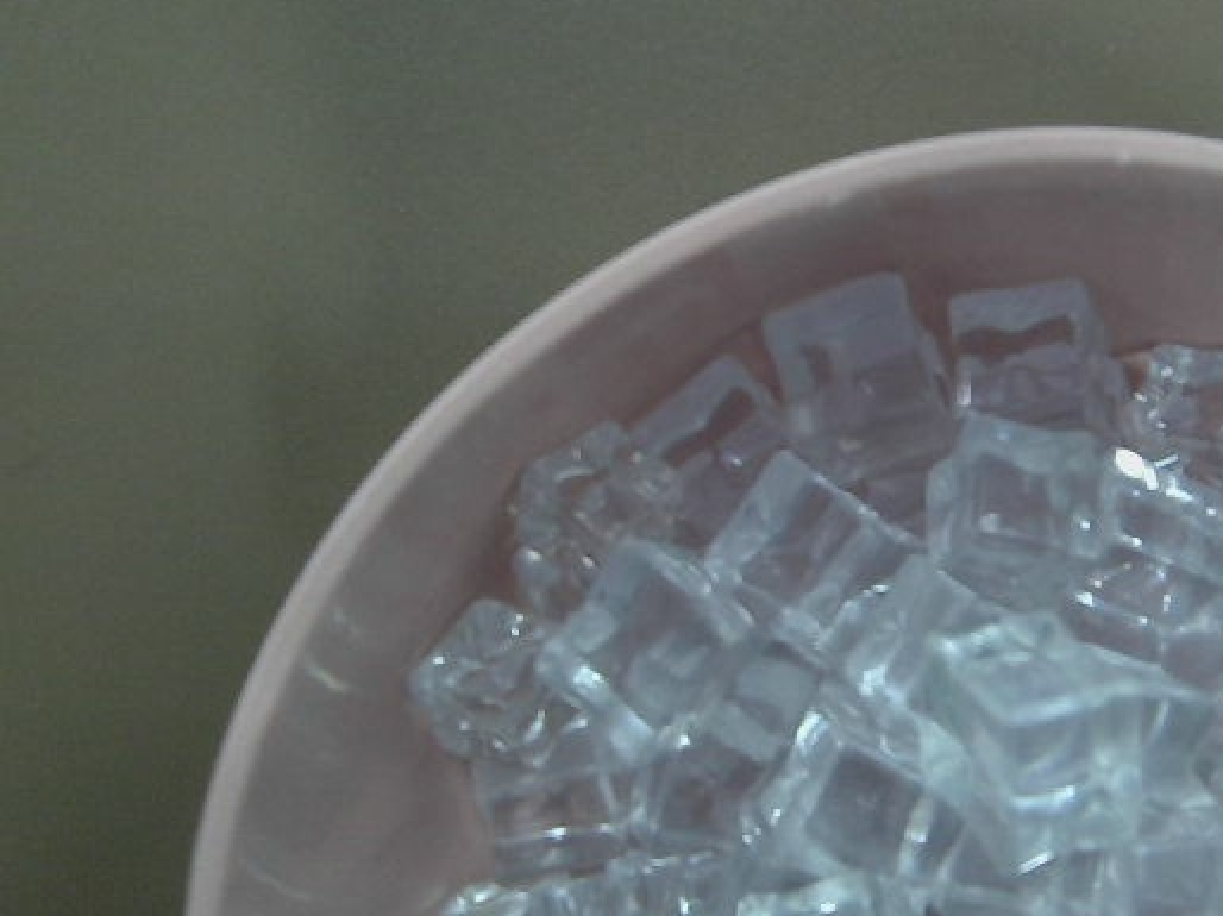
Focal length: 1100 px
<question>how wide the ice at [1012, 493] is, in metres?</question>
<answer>0.026m</answer>
